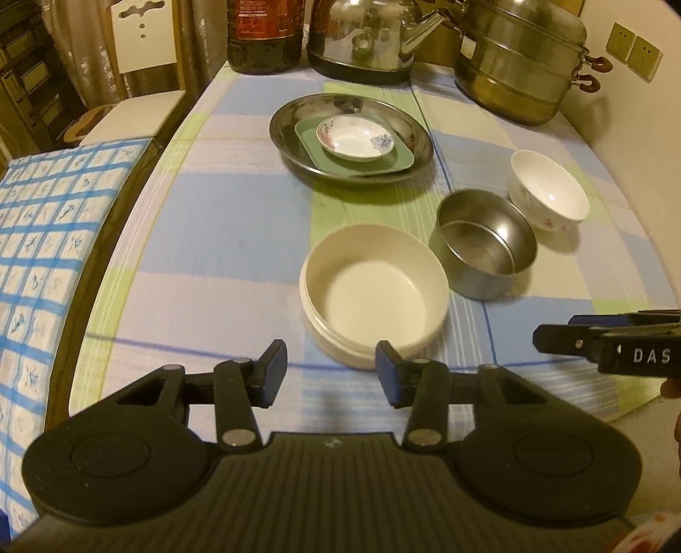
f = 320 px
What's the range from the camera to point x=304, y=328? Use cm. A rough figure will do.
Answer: 27 cm
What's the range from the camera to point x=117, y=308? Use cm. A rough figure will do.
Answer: 25 cm
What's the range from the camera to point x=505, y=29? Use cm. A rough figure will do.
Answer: 38 cm
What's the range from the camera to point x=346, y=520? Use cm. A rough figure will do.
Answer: 4 cm
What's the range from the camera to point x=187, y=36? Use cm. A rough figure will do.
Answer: 107 cm
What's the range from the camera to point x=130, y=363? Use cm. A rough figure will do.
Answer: 23 cm
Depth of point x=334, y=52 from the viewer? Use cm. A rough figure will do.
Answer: 50 cm
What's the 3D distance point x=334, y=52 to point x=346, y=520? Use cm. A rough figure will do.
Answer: 64 cm
